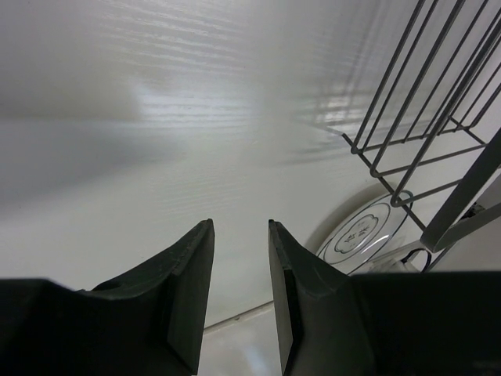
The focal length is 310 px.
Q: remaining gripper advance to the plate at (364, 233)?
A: 0.149 m
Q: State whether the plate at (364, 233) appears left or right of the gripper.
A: right
